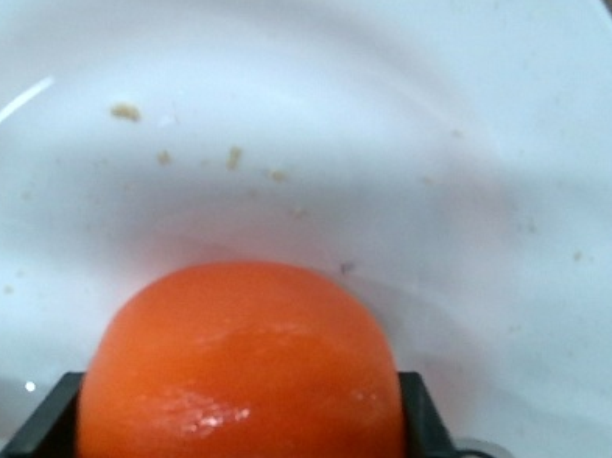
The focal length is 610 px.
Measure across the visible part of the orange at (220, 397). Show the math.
Real span ≈ 6.8 cm
Edges: (81, 397), (400, 397)
Span in the image = 400 − 81 = 319 px
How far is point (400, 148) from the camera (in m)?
0.157
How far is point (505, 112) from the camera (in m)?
0.145
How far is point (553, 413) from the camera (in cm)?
16.8
